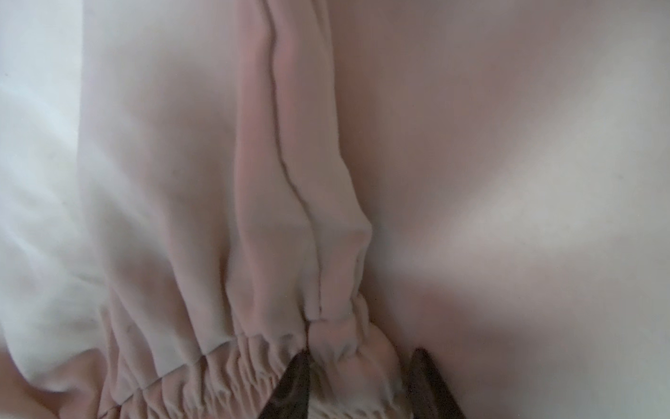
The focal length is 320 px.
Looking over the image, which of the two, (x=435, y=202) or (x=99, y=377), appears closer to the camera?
(x=435, y=202)

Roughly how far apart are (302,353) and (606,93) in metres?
0.096

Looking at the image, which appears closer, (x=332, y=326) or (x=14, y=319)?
(x=332, y=326)

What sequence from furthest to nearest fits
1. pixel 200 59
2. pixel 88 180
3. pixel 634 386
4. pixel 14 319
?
1. pixel 14 319
2. pixel 88 180
3. pixel 200 59
4. pixel 634 386

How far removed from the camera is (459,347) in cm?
8.8

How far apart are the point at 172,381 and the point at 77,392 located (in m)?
0.070

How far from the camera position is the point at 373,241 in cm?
9.5

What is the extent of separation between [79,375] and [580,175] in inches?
8.08

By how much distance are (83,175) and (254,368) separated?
83 millimetres

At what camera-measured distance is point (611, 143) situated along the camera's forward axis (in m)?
0.063

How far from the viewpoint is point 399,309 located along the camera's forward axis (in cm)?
9.6

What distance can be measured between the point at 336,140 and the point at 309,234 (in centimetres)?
2.6

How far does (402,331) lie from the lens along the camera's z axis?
3.80 inches

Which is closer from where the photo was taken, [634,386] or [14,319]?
[634,386]

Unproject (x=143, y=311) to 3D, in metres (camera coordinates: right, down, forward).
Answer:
(-0.067, 0.033, 0.122)

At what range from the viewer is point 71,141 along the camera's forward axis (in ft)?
0.405

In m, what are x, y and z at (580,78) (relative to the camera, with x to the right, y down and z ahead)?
(0.054, -0.027, 0.064)

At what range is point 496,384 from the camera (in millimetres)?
85

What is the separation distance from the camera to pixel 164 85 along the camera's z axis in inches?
3.77

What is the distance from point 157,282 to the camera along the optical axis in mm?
121

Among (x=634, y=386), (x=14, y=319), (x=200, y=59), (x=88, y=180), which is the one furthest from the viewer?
(x=14, y=319)

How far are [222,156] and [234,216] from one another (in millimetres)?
18

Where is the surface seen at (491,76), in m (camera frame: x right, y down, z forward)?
(0.038, -0.030, 0.072)
